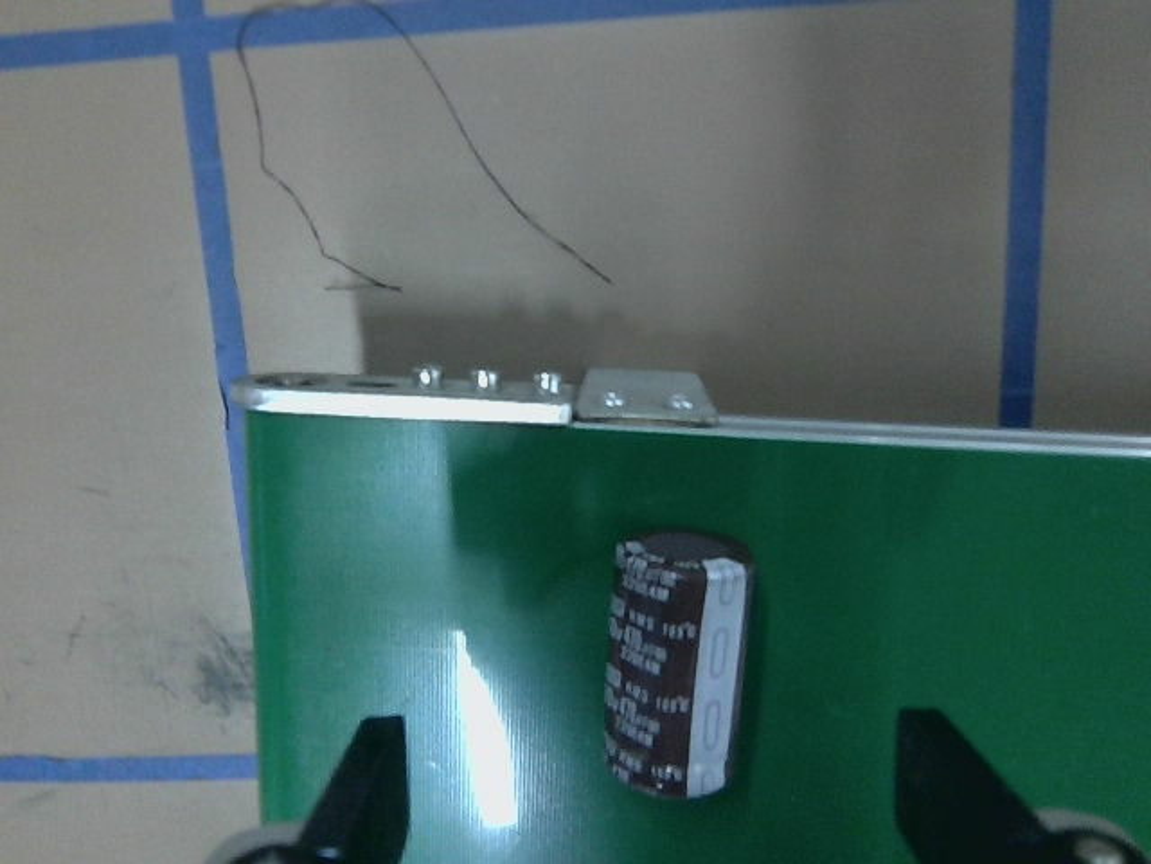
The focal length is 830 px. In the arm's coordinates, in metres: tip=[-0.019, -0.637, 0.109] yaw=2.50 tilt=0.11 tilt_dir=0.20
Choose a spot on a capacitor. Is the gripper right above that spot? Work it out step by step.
Capacitor: pixel (680, 594)
Where the gripper would land: (644, 655)
Error right in the picture: about 0.009 m
Error up in the picture: about 0.015 m
Picture right, in the arm's axes = (cos(yaw), sin(yaw)) = (cos(2.50), sin(2.50)) = (-0.801, 0.598)
Picture up, in the arm's axes = (-sin(yaw), cos(yaw)) = (-0.598, -0.801)
Move = error right * picture right + error up * picture up = 0.009 * (-0.801, 0.598) + 0.015 * (-0.598, -0.801) = (-0.016, -0.007) m
New position = tip + move = (-0.019, -0.637) + (-0.016, -0.007) = (-0.035, -0.644) m
Length of the move = sqrt((-0.016)^2 + (-0.007)^2) = 0.017 m
Lined up (within 0.02 m)? 0.017 < 0.02, so yes
